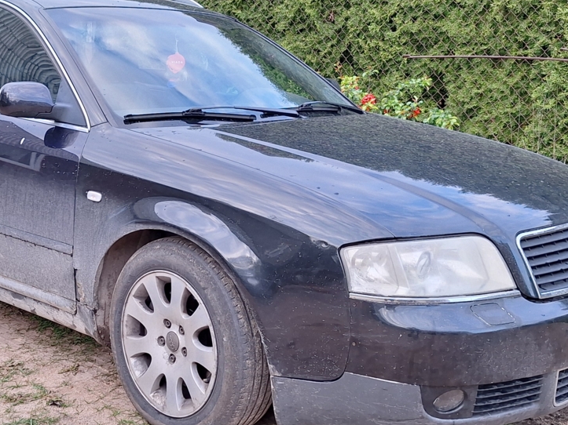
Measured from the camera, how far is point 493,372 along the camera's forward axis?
9.14 ft

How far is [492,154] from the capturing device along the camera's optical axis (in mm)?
3669

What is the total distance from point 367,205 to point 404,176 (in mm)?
314

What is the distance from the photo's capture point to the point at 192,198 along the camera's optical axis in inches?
120

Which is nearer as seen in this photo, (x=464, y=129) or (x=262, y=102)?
(x=262, y=102)

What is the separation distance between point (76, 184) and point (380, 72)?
14.5 ft

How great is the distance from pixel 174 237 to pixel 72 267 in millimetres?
572

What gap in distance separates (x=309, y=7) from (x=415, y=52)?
105cm

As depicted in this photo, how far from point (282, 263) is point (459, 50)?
182 inches

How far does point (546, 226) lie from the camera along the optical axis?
119 inches

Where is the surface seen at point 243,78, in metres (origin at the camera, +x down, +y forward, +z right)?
(-0.64, 4.04, -0.20)

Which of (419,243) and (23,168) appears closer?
(419,243)

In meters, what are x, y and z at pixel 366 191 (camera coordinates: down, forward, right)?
(-0.07, 2.91, 0.27)

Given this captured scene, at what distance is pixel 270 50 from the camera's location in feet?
14.9

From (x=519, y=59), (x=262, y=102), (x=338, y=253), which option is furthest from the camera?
(x=519, y=59)

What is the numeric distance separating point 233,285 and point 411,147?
106cm

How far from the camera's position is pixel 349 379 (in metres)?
2.79

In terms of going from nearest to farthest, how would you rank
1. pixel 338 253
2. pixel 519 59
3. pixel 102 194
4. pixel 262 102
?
pixel 338 253 → pixel 102 194 → pixel 262 102 → pixel 519 59

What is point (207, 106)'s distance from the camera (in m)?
3.70

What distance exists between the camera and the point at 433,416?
9.19 ft

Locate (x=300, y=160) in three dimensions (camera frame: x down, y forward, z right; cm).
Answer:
(-19, 313, 6)

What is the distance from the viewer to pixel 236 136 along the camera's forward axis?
11.0 ft

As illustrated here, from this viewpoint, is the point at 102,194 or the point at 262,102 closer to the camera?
the point at 102,194
